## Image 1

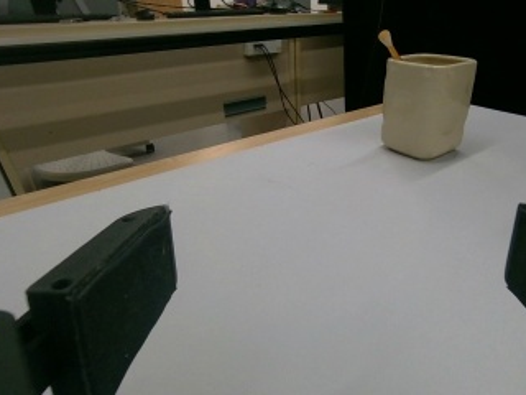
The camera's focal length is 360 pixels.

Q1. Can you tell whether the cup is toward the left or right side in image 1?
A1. right

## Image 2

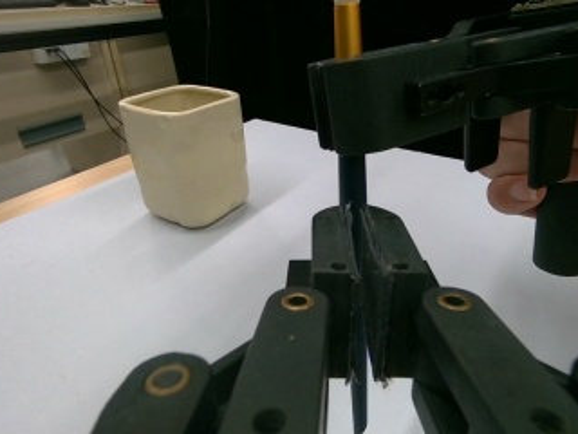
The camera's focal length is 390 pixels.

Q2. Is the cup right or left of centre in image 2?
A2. left

